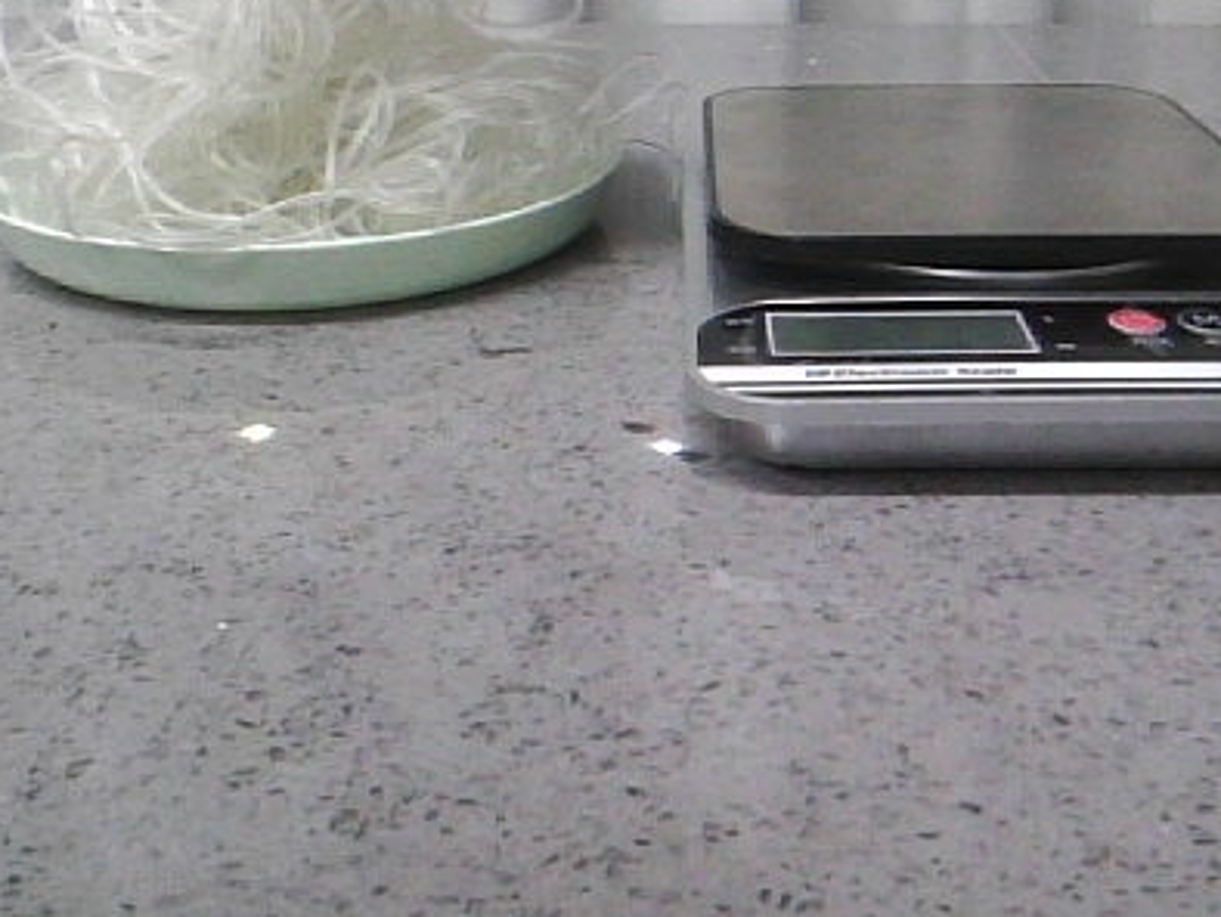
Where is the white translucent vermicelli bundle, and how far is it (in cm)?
(261, 66), 77.3 cm
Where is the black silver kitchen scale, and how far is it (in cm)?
(1083, 277), 34.2 cm
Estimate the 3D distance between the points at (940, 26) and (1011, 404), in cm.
57.7
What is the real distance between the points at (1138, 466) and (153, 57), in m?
0.263
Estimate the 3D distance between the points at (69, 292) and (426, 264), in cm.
9.4
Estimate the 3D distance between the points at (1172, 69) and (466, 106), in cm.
55.5
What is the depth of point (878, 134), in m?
0.865
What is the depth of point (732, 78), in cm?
77.5
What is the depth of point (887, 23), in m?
0.833
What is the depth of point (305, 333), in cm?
37.6
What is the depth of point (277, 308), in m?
0.374
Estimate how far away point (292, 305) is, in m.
0.374
